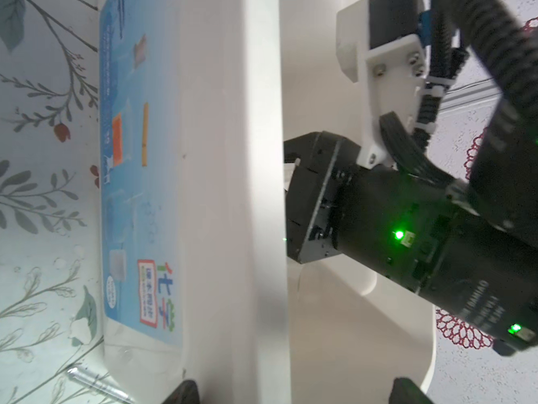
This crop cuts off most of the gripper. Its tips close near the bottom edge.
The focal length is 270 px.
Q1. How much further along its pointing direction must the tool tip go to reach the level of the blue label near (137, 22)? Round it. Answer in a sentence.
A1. Looking down the gripper's axis, the fingertips are behind the blue label near (137, 22) by 10 cm.

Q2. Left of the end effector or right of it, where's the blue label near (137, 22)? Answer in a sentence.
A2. With the gripper as reference, the blue label near (137, 22) sits to the left.

